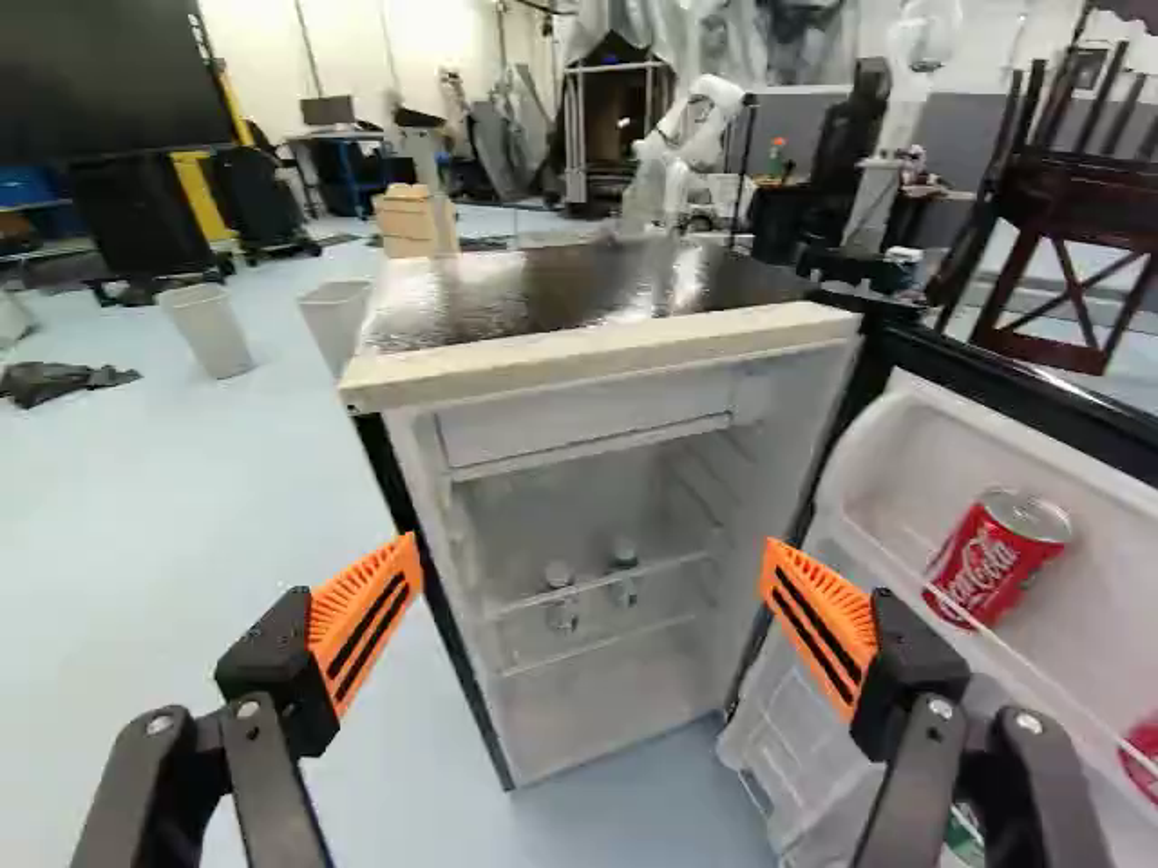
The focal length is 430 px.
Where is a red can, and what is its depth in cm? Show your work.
Position in the image: (999, 554)
Opposite edges: (940, 613), (1042, 501)
Apparent span = √((1042 - 940)² + (613 - 501)²) = 151 px
Physical span ≈ 10.7 cm
Depth = focal length × physical span / apparent span = 430 × 10.7 / 151 = 30.5 cm
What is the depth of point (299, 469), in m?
1.532
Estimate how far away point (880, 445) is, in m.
0.378
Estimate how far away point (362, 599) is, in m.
0.137
